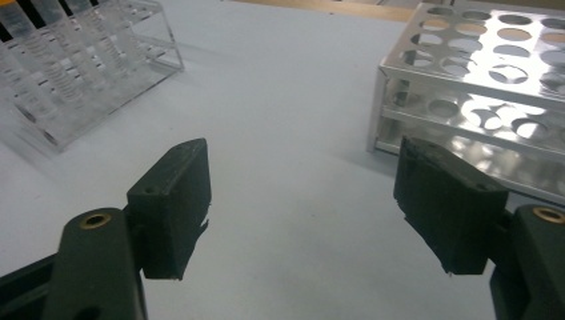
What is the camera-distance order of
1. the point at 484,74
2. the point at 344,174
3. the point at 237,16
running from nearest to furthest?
the point at 484,74 < the point at 344,174 < the point at 237,16

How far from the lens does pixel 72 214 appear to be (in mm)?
208

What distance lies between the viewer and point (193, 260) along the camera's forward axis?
175 mm

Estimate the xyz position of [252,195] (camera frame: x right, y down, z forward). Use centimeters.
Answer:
(-2.1, 2.5, 20.5)

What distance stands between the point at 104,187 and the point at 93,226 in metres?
0.183

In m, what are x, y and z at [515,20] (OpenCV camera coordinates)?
(0.151, -0.090, 0.186)

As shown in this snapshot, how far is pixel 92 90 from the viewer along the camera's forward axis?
265 mm

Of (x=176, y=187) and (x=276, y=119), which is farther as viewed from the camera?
(x=276, y=119)

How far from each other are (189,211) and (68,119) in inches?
9.66

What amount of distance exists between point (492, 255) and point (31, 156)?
0.332m

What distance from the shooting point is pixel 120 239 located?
0.200 ft

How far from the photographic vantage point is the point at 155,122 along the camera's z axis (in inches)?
10.75

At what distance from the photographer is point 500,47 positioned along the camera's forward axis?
0.558ft

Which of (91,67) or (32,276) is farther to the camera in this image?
(91,67)

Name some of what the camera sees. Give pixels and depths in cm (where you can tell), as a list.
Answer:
- perforated metal rack (480, 74): 15.6 cm
- clear rack (85, 74)

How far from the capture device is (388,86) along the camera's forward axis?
0.181 metres

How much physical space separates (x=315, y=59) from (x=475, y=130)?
199 mm

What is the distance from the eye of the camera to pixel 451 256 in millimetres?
75
